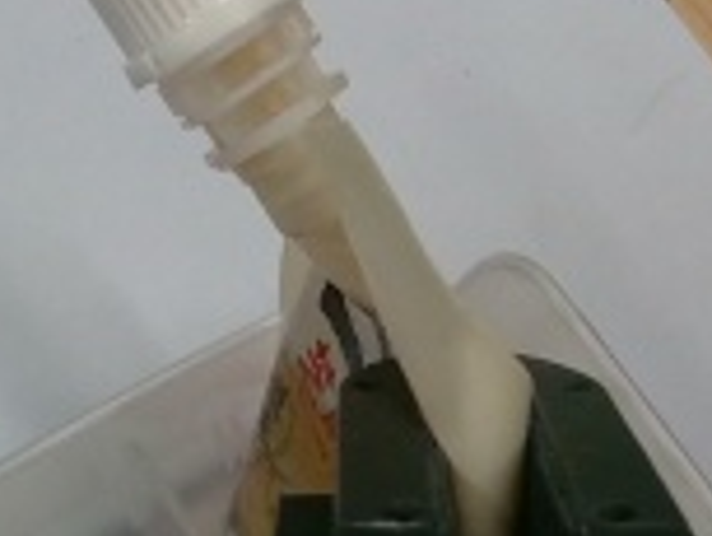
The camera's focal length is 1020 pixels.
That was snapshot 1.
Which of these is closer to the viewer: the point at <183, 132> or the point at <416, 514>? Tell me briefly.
It looks like the point at <416, 514> is nearer.
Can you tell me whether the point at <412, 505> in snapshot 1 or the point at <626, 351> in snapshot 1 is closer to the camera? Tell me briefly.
The closer one is the point at <412, 505> in snapshot 1.
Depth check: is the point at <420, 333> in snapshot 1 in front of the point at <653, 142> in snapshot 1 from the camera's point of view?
yes
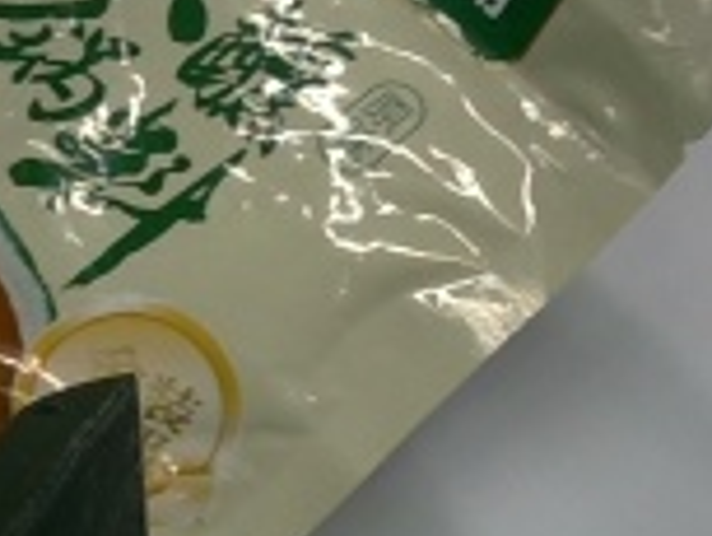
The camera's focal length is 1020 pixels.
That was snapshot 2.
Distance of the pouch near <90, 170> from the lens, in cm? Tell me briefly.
Close to 14.6 centimeters.
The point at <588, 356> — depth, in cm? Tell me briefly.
That's 16.8 centimeters.
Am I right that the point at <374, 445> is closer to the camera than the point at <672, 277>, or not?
yes
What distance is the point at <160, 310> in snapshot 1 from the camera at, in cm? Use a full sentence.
The camera is 24.7 centimeters from the point at <160, 310> in snapshot 1.
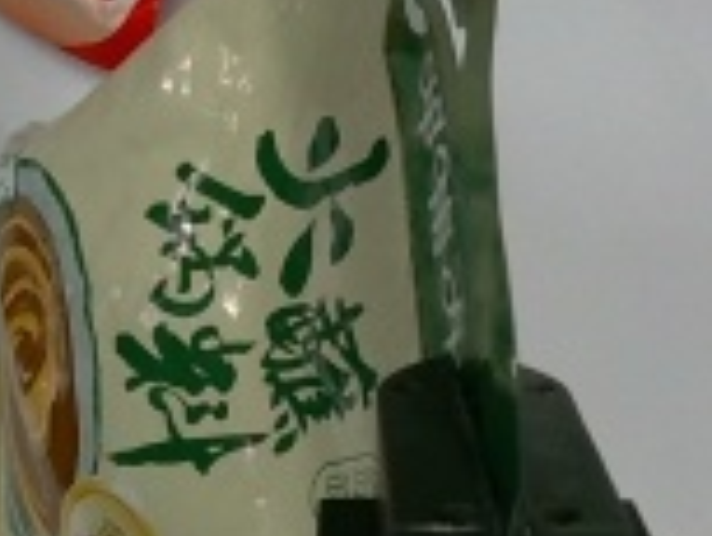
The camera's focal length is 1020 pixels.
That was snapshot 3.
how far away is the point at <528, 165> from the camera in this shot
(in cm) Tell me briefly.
23.6 centimeters.
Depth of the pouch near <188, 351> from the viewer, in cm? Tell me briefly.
It's 14.7 centimeters away.
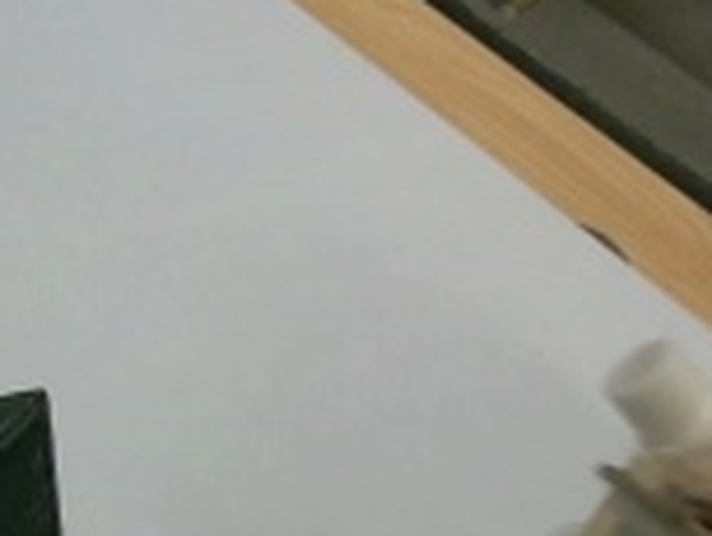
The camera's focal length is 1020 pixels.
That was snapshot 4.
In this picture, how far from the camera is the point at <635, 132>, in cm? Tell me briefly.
153.2 centimeters from the camera.
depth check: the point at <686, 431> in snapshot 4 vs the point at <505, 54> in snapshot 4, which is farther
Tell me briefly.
That would be the point at <505, 54> in snapshot 4.
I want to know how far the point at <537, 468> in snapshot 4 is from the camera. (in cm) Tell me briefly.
Maybe 35.8 centimeters.
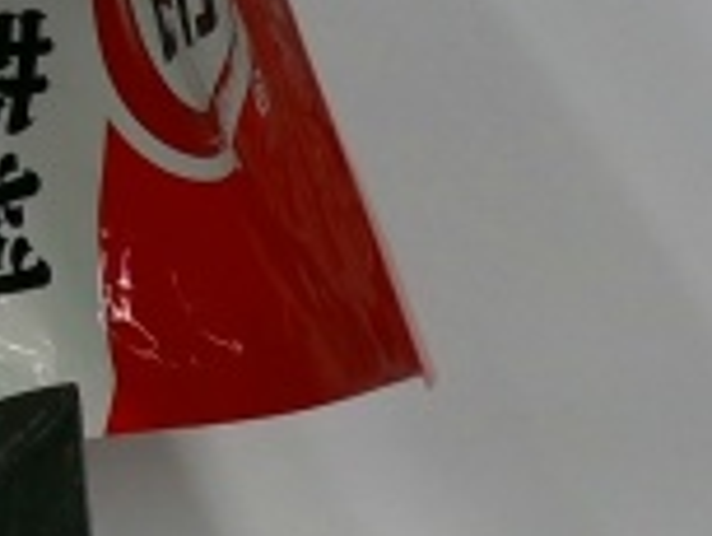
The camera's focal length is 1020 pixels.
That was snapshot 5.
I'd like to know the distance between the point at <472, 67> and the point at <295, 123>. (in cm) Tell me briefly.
I'd say 12.7 centimeters.
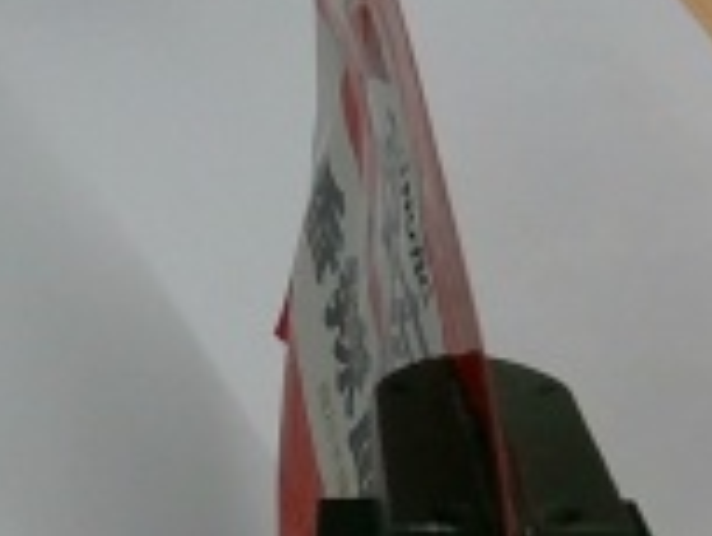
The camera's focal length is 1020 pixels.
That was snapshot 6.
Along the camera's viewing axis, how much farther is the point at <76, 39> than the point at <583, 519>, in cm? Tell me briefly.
Depth difference is 36.1 centimeters.
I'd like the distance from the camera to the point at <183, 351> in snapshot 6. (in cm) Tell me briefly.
It's roughly 38.1 centimeters from the lens.
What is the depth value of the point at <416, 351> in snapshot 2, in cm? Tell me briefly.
About 14.3 centimeters.
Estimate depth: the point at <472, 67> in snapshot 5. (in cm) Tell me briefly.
27.0 centimeters from the camera.
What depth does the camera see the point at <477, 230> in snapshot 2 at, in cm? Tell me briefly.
Its depth is about 14.4 centimeters.
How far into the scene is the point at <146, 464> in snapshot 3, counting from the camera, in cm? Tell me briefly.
The point at <146, 464> in snapshot 3 sits about 15.0 centimeters away.
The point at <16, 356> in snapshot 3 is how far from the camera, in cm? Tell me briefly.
Somewhere near 17.0 centimeters.
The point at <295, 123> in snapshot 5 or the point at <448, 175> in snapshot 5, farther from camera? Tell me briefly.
the point at <448, 175> in snapshot 5
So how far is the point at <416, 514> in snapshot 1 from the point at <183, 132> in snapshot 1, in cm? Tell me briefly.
It's about 20.4 centimeters.
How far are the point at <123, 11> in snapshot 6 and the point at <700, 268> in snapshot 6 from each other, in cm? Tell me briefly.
They're about 26.7 centimeters apart.
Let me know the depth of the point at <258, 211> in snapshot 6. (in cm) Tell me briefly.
Approximately 41.1 centimeters.
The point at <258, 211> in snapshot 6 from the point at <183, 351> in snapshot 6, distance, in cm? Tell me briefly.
Close to 6.7 centimeters.
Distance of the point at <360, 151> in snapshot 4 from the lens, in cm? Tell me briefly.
Maybe 44.3 centimeters.
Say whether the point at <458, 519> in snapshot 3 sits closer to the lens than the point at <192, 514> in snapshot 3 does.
yes
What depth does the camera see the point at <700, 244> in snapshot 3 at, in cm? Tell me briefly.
Roughly 23.1 centimeters from the viewpoint.
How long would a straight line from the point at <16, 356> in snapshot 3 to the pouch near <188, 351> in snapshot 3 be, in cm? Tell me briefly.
My estimate is 4.0 centimeters.
